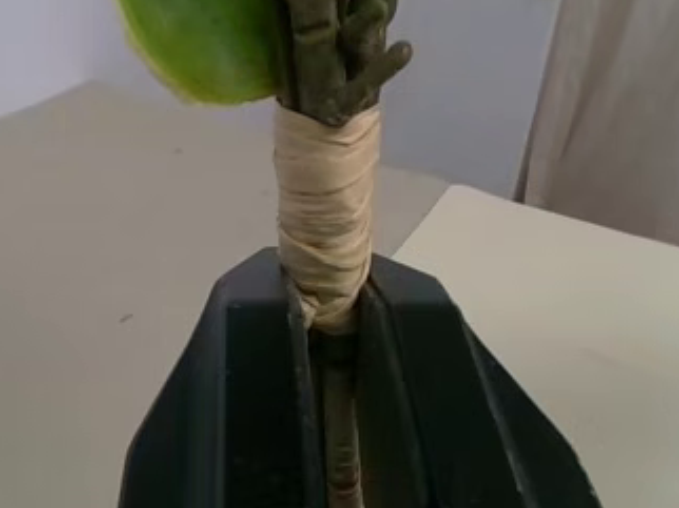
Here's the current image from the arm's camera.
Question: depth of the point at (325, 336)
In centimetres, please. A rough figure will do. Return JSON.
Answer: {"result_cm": 9}

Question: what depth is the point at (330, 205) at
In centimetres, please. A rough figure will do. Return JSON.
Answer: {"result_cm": 8}

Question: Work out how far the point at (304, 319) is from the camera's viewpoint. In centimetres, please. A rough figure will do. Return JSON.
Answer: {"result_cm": 8}

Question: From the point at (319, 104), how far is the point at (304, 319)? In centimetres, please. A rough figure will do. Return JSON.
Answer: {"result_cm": 2}

